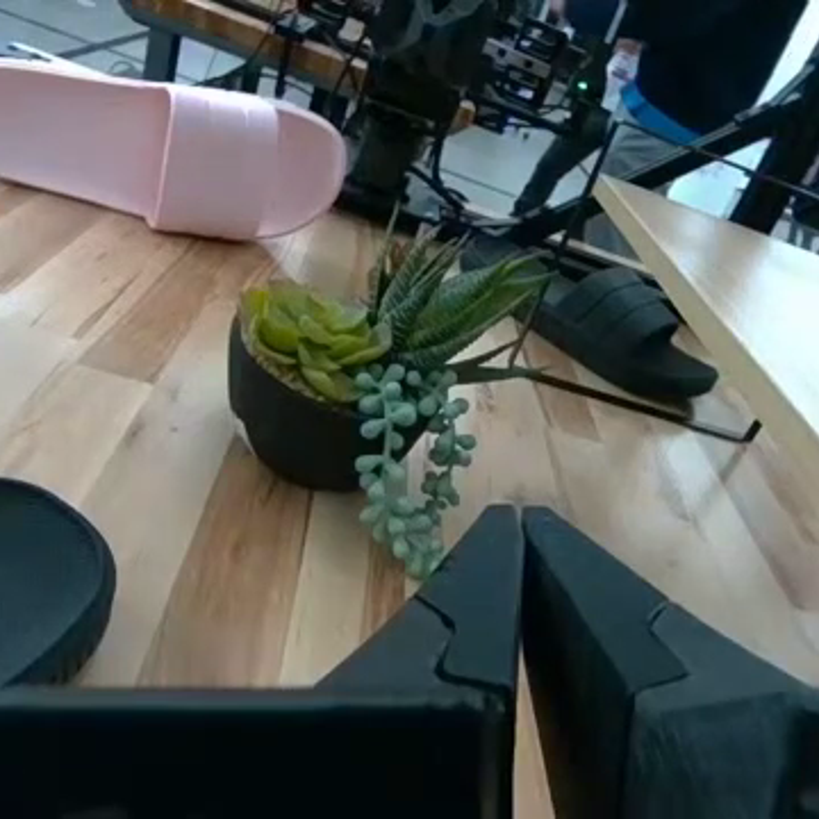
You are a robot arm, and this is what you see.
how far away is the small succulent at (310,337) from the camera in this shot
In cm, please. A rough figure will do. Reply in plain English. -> The camera sees the small succulent at (310,337) at a depth of 31 cm.
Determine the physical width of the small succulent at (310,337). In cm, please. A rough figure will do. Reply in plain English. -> Edge to edge, the small succulent at (310,337) spans 5 cm.
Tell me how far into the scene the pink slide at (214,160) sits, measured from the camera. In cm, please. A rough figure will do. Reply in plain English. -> Looking through the camera, the pink slide at (214,160) is about 50 cm away.
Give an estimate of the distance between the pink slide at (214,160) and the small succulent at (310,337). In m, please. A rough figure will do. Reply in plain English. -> Measured point to point, the pink slide at (214,160) and the small succulent at (310,337) are 0.26 m apart.
